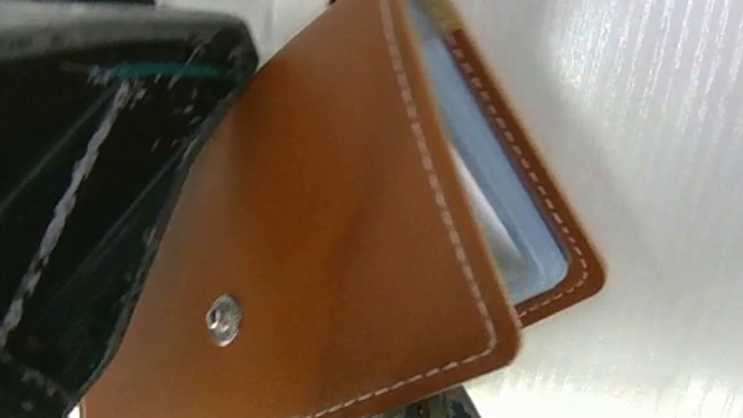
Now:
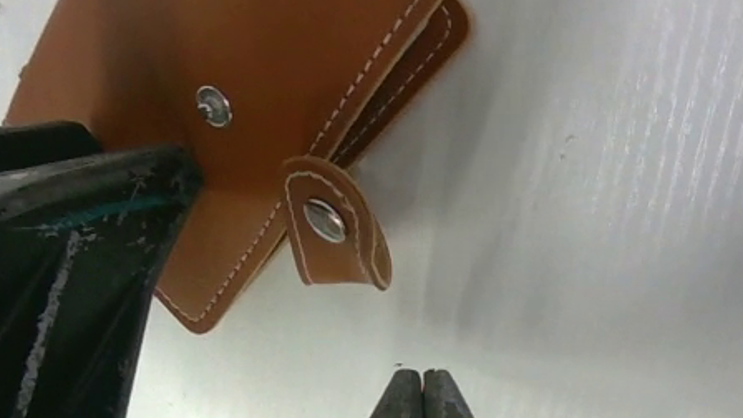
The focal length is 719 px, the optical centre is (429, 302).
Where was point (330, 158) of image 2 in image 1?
moved
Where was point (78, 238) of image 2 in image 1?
moved
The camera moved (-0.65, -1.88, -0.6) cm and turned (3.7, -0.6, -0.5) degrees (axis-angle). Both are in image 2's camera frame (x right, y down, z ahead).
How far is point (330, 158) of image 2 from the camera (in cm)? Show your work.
Match in image 1: it moved, so can't triangulate
Estimated depth ≈ 14.5 cm
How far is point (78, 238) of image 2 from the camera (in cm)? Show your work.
Match in image 1: it moved, so can't triangulate
Estimated depth ≈ 12.8 cm
